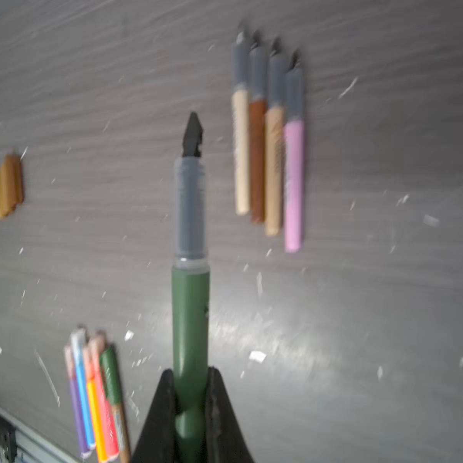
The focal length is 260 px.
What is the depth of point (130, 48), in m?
0.237
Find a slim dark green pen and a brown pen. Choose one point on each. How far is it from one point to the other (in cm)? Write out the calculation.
Slim dark green pen: at (191, 272), depth ≈ 7.7 cm
Brown pen: at (256, 56), depth ≈ 18.5 cm
Offset in the image plane ≈ 13.6 cm
Depth offset = 18.5 - 7.7 = 10.8 cm
Total distance = √(offset in the image plane² + depth offset²) = √(13.6² + 10.8²) = 17.4 cm
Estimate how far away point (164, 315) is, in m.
0.254
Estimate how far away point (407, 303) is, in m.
0.163
